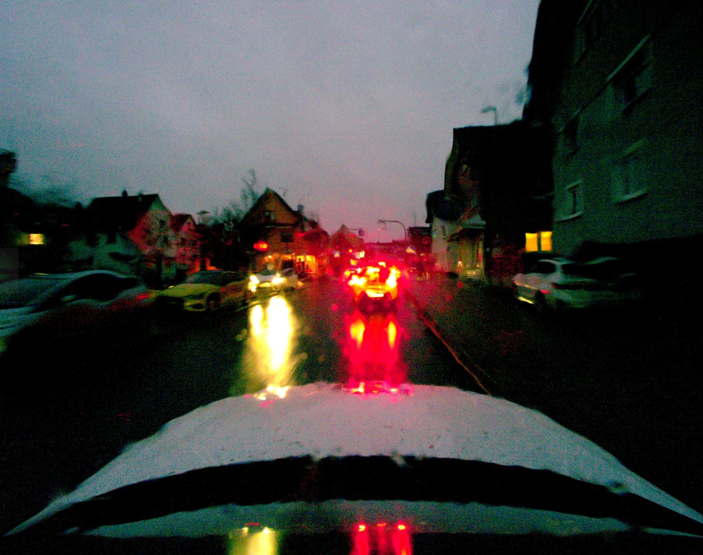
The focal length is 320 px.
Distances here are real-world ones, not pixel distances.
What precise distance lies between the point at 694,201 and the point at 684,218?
379mm

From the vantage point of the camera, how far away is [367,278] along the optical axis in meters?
11.4

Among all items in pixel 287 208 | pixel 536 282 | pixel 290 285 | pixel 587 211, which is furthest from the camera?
pixel 287 208

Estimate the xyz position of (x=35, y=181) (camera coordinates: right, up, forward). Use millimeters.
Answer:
(-10346, 3100, 10300)

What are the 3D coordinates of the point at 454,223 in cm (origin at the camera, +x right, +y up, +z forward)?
(1006, 524, 3081)

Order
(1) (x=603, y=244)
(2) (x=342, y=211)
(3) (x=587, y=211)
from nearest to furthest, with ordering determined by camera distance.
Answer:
1. (1) (x=603, y=244)
2. (3) (x=587, y=211)
3. (2) (x=342, y=211)

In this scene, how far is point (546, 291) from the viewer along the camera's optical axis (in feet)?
24.5

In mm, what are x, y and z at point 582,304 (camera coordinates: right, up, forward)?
(4942, -565, 6767)

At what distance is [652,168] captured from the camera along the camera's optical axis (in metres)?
6.87

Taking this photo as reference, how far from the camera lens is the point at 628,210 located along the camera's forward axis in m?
7.92

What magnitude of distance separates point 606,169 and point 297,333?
959 cm

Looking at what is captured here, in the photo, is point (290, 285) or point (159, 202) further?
point (159, 202)

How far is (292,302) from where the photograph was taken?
1971 centimetres

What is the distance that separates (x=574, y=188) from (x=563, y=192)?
65 cm

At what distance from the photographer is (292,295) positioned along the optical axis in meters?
19.9

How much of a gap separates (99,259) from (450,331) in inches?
1707

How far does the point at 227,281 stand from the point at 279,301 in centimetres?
701

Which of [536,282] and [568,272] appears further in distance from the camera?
[536,282]

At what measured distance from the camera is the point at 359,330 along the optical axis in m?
11.2

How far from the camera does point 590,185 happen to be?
381 inches

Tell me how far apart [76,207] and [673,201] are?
62.5ft

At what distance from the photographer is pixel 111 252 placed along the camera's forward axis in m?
36.7

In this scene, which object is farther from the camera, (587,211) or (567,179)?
(567,179)
